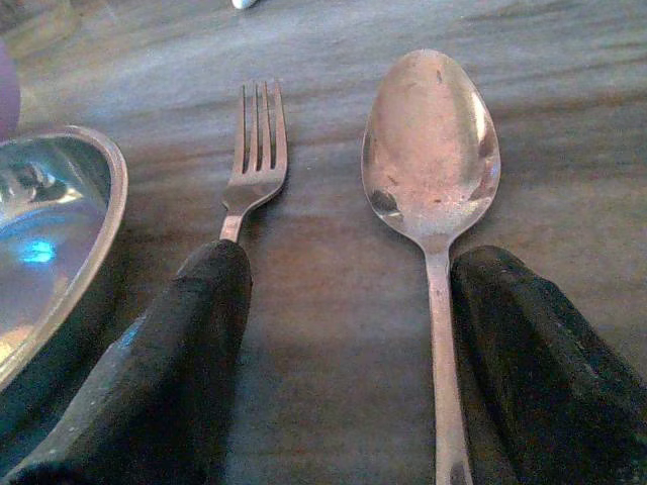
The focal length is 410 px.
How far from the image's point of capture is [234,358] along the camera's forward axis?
0.296 feet

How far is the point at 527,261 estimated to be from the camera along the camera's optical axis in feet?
0.340

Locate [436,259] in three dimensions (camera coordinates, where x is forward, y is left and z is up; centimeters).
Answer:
(10.6, -2.9, -0.6)

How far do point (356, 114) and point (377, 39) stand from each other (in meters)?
0.058

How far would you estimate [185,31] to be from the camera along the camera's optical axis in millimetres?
267

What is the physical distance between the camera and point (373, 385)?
94mm

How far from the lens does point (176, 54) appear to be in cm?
24.8

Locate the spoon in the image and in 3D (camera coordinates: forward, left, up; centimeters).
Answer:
(430,141), at (12.1, -3.1, 2.8)

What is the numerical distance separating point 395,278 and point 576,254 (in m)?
0.045

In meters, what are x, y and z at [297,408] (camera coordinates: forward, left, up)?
(0.095, 0.006, -0.040)

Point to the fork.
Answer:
(254, 152)

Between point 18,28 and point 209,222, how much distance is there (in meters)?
0.329

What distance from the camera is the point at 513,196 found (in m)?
0.117

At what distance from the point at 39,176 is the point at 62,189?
0.033 ft

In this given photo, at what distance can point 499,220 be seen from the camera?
0.372ft

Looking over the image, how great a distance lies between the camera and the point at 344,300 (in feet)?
0.360

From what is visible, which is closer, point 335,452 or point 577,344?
point 577,344

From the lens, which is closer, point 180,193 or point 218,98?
point 180,193

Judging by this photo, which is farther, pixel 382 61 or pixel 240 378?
pixel 382 61
